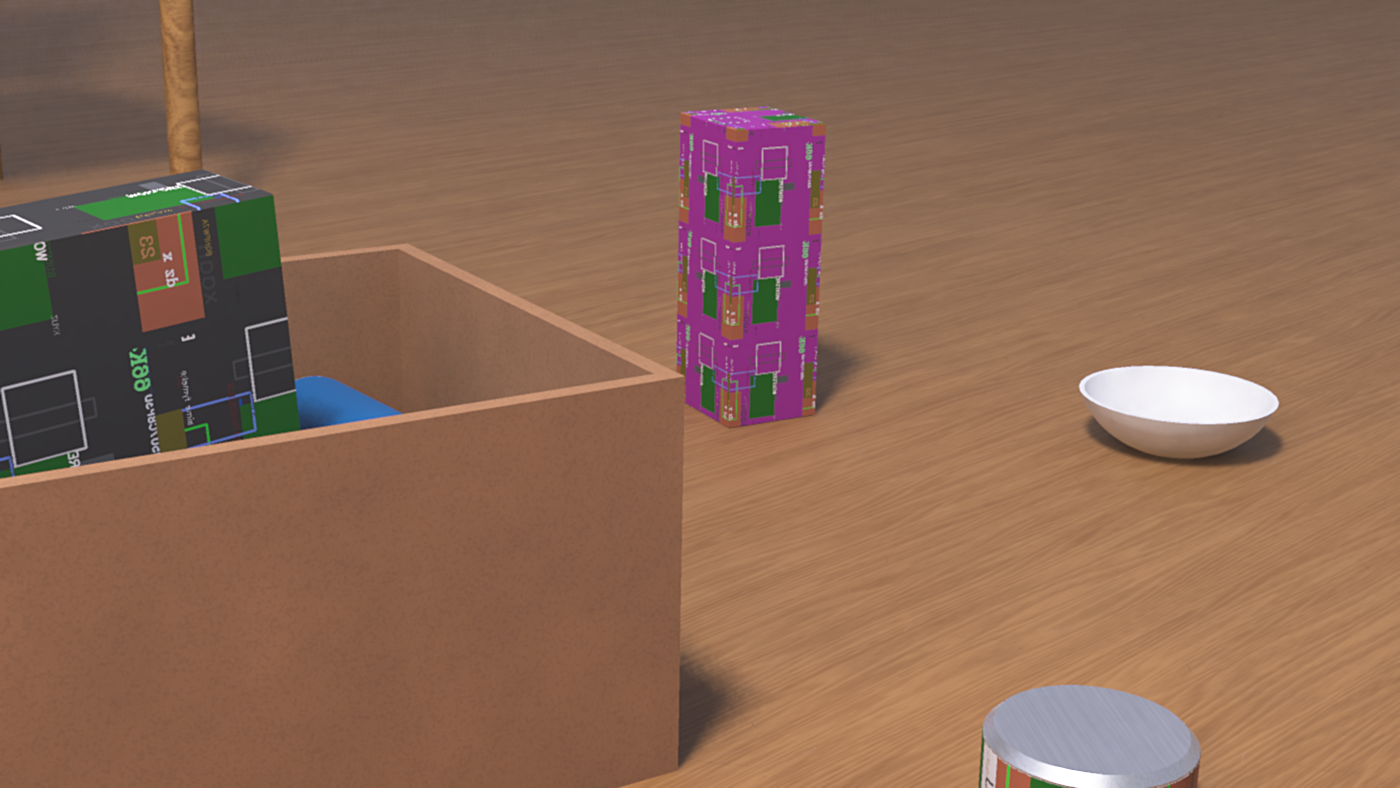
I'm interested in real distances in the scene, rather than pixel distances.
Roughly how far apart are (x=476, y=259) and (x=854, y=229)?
370 mm

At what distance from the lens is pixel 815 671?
88.4 centimetres

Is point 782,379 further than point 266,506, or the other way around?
point 782,379

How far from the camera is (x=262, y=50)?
2.948 m

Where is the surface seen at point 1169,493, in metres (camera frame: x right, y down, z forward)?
(0.275, 0.058, 1.123)

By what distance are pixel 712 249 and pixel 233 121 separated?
1.265m

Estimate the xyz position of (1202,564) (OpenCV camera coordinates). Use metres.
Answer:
(0.267, 0.091, 1.019)

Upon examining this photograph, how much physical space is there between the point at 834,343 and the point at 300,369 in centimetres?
57.3

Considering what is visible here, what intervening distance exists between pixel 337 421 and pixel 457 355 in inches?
3.15

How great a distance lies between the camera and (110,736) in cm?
65.2

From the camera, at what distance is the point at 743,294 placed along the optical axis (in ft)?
3.936

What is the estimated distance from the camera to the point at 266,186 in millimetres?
1939

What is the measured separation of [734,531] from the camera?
1.051 m

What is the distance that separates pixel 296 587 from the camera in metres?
0.675

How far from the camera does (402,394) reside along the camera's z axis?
0.961 meters

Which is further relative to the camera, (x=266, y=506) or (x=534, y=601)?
(x=534, y=601)
